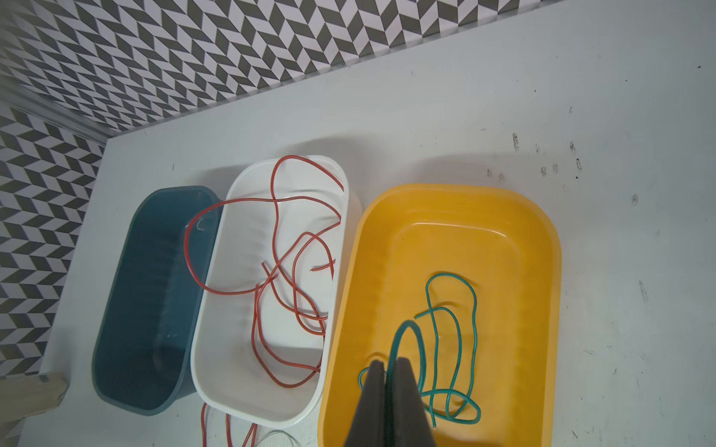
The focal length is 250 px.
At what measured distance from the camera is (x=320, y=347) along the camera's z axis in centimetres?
29.5

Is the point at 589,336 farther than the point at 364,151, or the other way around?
the point at 364,151

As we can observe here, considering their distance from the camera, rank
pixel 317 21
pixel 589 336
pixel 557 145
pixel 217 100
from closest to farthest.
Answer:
pixel 589 336 → pixel 557 145 → pixel 317 21 → pixel 217 100

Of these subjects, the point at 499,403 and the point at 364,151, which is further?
the point at 364,151

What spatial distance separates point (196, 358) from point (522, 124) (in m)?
0.436

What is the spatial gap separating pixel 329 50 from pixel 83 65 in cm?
43.2

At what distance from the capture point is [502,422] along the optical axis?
0.212 metres

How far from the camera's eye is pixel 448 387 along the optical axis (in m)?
0.234

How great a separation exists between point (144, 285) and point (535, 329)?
19.83 inches

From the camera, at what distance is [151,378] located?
34.6 cm

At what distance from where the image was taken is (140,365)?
353 mm

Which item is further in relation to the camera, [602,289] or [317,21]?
[317,21]

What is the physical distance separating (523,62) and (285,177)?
33.3cm

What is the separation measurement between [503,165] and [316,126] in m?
0.282

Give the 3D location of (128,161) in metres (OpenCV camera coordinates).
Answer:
(-0.547, -0.142, 0.545)

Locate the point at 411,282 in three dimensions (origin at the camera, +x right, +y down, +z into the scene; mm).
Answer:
(36, 52, 274)

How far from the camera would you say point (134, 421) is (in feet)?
1.170

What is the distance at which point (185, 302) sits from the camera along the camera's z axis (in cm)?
38.4

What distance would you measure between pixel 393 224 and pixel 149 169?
553 mm

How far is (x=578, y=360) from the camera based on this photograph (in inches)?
8.30

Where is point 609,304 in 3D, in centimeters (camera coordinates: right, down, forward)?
(19.8, 5.9, 21.5)

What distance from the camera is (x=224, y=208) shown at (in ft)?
1.033

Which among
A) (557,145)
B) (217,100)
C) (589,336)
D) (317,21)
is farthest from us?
(217,100)
